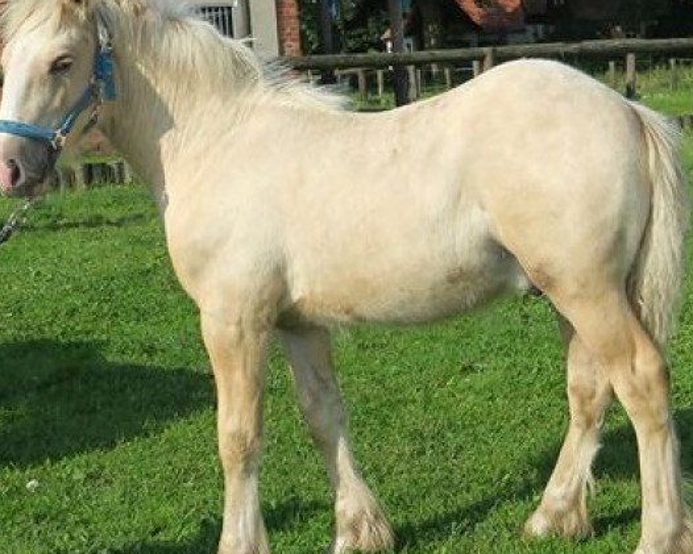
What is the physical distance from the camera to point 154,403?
669cm

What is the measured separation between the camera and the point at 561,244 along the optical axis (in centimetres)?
385

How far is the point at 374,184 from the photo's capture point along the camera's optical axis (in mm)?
4112

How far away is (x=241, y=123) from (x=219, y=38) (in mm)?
336

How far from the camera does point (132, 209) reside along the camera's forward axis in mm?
12518

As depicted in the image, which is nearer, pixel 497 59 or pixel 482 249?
pixel 482 249

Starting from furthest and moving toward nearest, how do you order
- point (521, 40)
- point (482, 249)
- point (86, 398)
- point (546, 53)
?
1. point (521, 40)
2. point (546, 53)
3. point (86, 398)
4. point (482, 249)

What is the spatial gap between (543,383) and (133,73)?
10.0 ft

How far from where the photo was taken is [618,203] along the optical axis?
3861 mm

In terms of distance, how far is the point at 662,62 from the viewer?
36.5m

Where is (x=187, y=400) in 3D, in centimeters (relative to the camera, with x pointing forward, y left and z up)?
(672, 87, -68)

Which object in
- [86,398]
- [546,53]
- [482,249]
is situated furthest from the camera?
[546,53]

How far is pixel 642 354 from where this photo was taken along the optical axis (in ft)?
12.9

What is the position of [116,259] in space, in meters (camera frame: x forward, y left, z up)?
(10.03, 1.87, 0.14)

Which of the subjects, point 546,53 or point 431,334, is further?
point 546,53

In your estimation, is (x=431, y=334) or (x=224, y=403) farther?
(x=431, y=334)

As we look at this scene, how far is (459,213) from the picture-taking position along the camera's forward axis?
400 cm

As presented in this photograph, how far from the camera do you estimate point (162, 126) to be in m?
4.48

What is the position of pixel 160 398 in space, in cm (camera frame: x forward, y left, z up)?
(677, 103, -67)

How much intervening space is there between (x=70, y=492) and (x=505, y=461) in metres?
1.95

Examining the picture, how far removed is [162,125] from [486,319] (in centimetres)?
385

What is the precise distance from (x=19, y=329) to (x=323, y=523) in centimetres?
403

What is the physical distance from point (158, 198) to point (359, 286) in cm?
89
